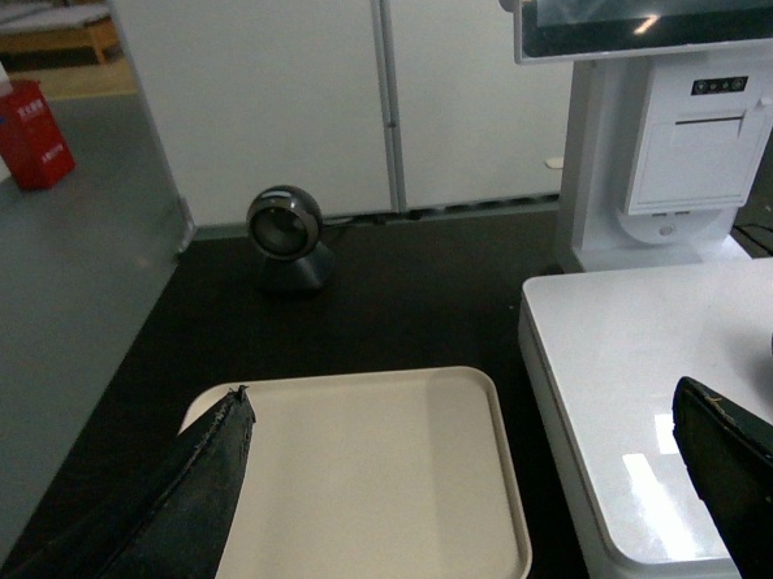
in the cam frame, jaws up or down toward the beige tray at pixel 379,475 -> down
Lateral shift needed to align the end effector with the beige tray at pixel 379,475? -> left: 3.7 cm
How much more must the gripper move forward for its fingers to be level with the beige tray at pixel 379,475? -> roughly 22.7 cm
